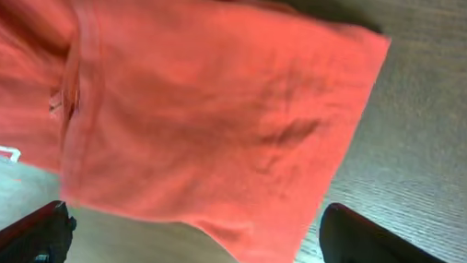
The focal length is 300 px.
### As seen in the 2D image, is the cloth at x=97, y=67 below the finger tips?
no

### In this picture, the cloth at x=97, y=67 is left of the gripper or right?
left

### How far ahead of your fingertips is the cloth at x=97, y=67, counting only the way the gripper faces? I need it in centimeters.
14.0

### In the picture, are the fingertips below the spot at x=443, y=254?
no

